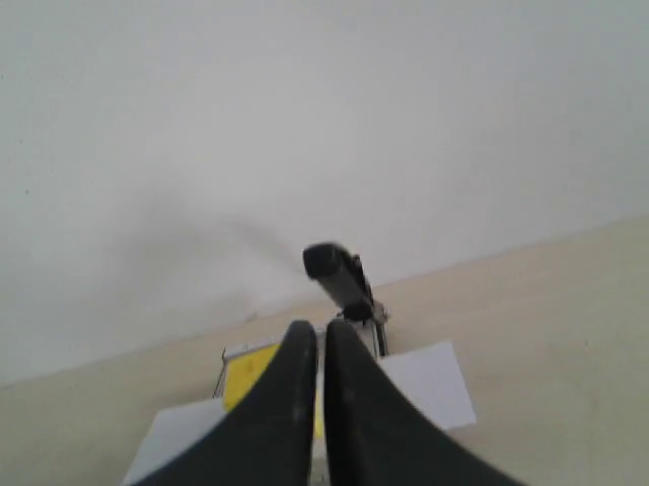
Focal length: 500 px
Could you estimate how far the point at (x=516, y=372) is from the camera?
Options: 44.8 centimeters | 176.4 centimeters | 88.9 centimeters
44.8 centimeters
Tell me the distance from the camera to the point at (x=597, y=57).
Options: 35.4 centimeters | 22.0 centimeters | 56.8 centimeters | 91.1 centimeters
56.8 centimeters
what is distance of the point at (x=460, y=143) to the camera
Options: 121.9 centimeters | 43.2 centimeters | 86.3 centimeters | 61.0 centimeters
61.0 centimeters
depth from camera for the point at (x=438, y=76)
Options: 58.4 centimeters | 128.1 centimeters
58.4 centimeters
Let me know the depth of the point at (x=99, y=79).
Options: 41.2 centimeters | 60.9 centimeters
60.9 centimeters
